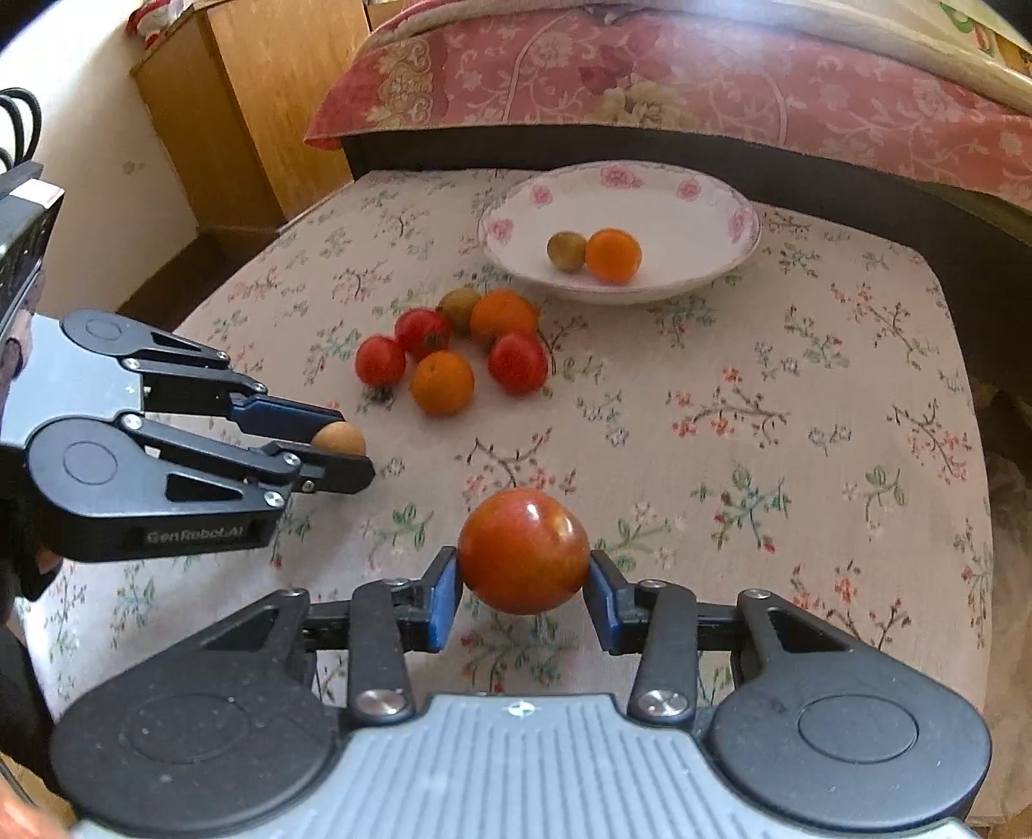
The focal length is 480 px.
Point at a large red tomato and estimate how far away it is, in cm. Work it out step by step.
Location: (524, 548)
Endpoints: (474, 509), (570, 598)
Span in the image = √((570 − 474)² + (598 − 509)²) = 131 px
Real span ≈ 3.6 cm
Depth = focal length × real span ÷ span in the image = 480 × 3.6 ÷ 131 = 13.2 cm
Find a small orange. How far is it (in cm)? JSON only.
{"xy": [614, 252], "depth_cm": 25.4}
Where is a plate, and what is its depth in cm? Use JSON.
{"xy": [693, 225], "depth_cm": 29.2}
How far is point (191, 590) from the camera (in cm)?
19.8
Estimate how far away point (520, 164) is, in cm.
40.5
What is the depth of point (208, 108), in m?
0.593
